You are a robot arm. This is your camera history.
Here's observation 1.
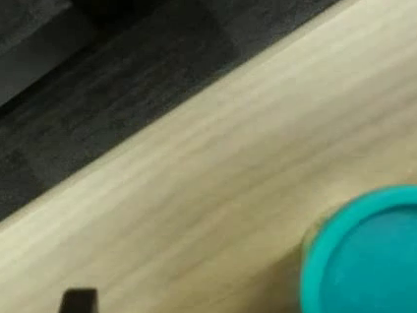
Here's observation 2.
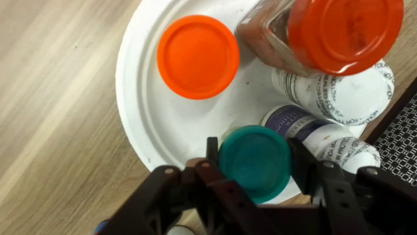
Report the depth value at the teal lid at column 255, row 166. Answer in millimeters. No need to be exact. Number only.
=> 162
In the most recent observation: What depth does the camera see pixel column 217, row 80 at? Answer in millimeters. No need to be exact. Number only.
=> 152
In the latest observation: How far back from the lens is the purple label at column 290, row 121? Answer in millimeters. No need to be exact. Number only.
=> 187
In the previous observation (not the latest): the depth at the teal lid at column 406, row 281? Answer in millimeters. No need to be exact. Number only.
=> 174
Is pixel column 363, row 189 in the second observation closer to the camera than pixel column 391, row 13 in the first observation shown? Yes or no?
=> Yes.
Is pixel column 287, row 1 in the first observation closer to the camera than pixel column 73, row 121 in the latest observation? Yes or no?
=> No.
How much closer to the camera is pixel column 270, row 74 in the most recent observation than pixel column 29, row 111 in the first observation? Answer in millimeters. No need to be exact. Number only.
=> 1116
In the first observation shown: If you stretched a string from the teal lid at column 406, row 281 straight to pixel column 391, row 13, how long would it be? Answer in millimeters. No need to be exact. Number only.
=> 88
